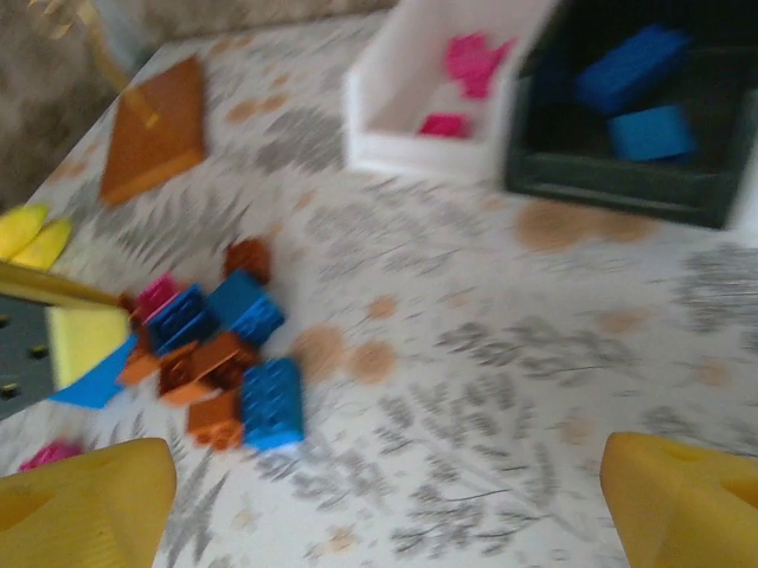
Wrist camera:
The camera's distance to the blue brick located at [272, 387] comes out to 27.3cm.
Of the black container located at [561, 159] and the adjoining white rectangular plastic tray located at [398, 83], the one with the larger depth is the adjoining white rectangular plastic tray.
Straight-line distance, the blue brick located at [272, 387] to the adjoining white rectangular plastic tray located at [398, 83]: 24.5cm.
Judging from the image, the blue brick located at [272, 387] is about 5.1cm long.
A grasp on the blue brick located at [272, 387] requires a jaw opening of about 3.5cm.
